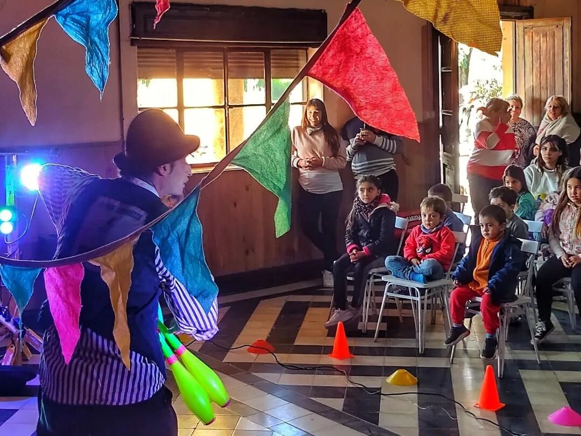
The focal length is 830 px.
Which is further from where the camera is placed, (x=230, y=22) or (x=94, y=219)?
(x=230, y=22)

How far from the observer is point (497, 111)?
6516mm

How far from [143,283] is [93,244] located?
14 cm

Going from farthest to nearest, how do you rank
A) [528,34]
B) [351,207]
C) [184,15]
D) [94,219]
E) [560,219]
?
[528,34] > [351,207] > [184,15] > [560,219] > [94,219]

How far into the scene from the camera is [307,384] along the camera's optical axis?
423 centimetres

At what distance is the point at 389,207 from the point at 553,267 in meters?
1.04

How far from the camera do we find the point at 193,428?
3697 millimetres

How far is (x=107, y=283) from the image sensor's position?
1.68m

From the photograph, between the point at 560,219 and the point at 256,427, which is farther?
the point at 560,219

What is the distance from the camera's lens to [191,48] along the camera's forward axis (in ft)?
19.5

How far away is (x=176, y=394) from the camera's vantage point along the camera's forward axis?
13.6ft

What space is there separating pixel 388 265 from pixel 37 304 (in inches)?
88.5

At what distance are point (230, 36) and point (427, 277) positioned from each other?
7.95 feet

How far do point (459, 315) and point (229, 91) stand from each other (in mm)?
2634

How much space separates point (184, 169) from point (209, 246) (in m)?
4.16

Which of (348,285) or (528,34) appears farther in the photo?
(528,34)

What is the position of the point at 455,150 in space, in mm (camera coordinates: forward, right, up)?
(7027, 1397, 572)

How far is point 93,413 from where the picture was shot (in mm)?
1890

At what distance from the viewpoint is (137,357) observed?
1.89m

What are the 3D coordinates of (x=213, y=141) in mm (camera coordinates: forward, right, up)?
(6125, -566, 562)

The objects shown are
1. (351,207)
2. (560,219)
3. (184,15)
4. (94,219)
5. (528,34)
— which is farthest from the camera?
(528,34)

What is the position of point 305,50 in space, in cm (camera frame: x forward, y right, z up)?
(650, 12, 131)

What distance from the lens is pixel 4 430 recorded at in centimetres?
375
